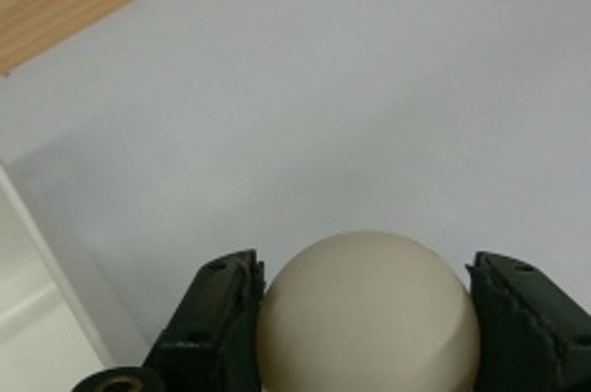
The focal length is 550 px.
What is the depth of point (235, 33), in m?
0.283
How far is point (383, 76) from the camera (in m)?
0.272
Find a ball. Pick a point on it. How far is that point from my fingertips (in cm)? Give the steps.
Where the fingertips would meet: at (361, 315), depth ≈ 11.4 cm
Ball: at (363, 385), depth ≈ 8.6 cm
Ahead = object depth - fingertip depth = 8.6 - 11.4 = -2.8 cm
Right of the fingertips ≈ -0.2 cm
Down from the fingertips ≈ 0.9 cm
Distance = √(ahead² + right² + down²) = √((-2.8)² + (-0.2)² + 0.9²) = 2.9 cm
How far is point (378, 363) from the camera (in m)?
0.086
